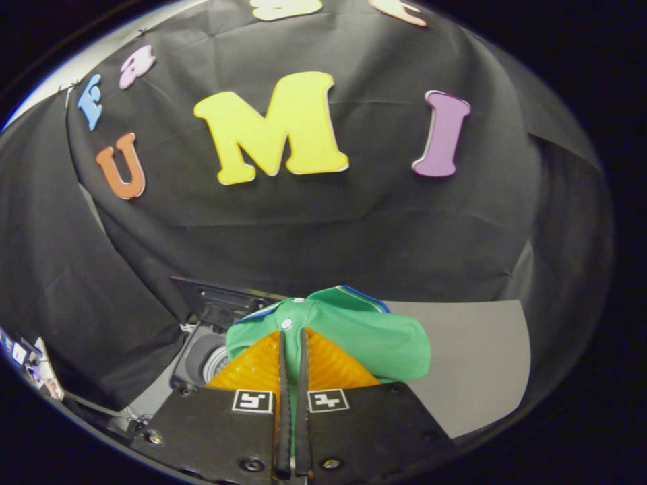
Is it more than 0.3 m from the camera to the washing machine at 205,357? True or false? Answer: true
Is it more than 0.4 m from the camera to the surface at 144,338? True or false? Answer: true
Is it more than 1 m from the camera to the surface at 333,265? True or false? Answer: false
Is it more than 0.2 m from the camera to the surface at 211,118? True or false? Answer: true
